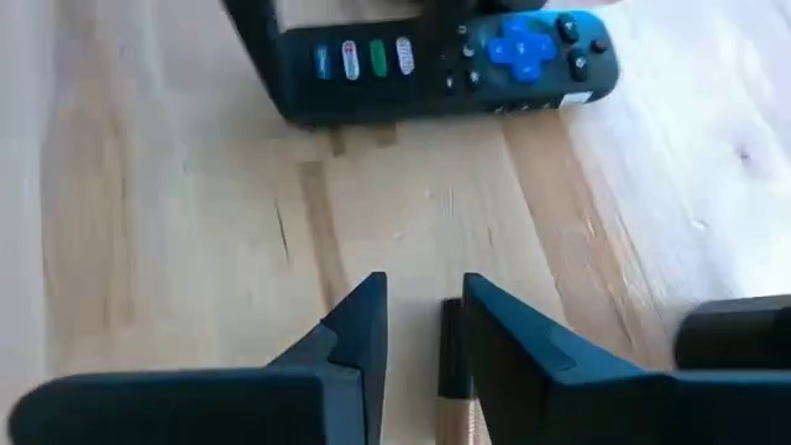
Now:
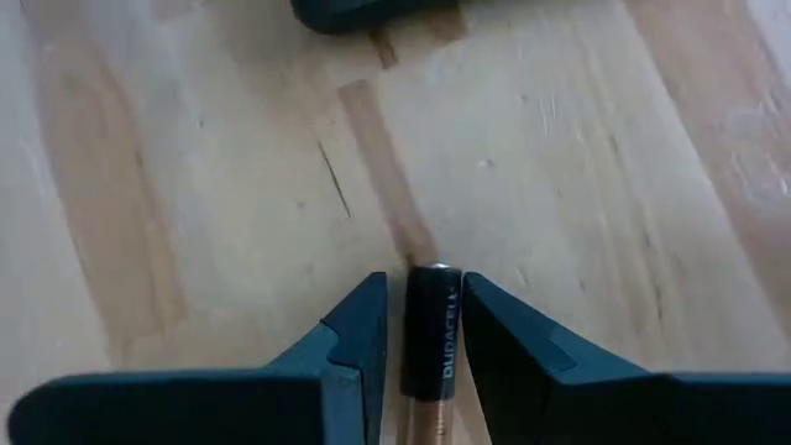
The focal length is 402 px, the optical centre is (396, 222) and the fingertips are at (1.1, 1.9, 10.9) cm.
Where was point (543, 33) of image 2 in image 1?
[449, 153]
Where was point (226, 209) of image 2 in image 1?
[190, 240]
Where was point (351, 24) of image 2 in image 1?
[319, 123]
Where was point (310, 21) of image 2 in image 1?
[290, 117]
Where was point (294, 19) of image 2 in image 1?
[277, 113]
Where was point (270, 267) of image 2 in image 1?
[217, 290]
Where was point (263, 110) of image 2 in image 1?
[238, 170]
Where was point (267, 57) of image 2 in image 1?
[249, 134]
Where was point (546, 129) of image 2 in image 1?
[444, 219]
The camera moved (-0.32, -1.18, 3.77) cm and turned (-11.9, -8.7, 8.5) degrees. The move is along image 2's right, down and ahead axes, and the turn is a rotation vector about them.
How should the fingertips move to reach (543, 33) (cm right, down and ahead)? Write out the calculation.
In image 1: (449, 153)
Lens distortion: small
With the camera's turn undone = (449, 153) rotated by (11.9, 8.7, -8.5) degrees = (500, 46)
Shift in x = 500 - 543 = -43 px
Pixels from centre = 500 - 396 = 104 px
Depth = (focal length · move right - pixels from centre · move ahead) / shift = (402 · (-0.32) - 104 · 3.77) / (-43) = (-128.64 - 392.08) / (-43) = -520.72 / (-43) = 12.1 cm
Right of the camera = (x - centre x) · depth / focal length = (543 - 396) · 12.1 / 402 = 4.4 cm
Down from the camera = (y - centre y) · depth / focal length = (33 - 222) · 12.1 / 402 = -5.7 cm
From the fingertips = (right, down, depth) - fingertips = (4.4, -5.7, 12.1) - (1.1, 1.9, 10.9) = (3.3, -7.6, 1.2) cm
Between the fingers? no
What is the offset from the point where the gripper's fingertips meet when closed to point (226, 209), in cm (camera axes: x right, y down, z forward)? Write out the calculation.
In image 1: (190, 240)
Lens distortion: small
With the camera's turn undone = (190, 240) rotated by (11.9, 8.7, -8.5) degrees = (260, 182)
Shift in x = 260 - 226 = 34 px
Pixels from centre = 260 - 396 = -136 px
Depth = (focal length · move right - pixels from centre · move ahead) / shift = (402 · (-0.32) - (-136) · 3.77) / 34 = (-128.64 - (-512.72)) / 34 = 384.08 / 34 = 11.3 cm
Right of the camera = (x - centre x) · depth / focal length = (226 - 396) · 11.3 / 402 = -4.8 cm
Down from the camera = (y - centre y) · depth / focal length = (209 - 222) · 11.3 / 402 = -0.4 cm
From the fingertips = (right, down, depth) - fingertips = (-4.8, -0.4, 11.3) - (1.1, 1.9, 10.9) = (-5.9, -2.3, 0.4) cm
Between the fingers? no
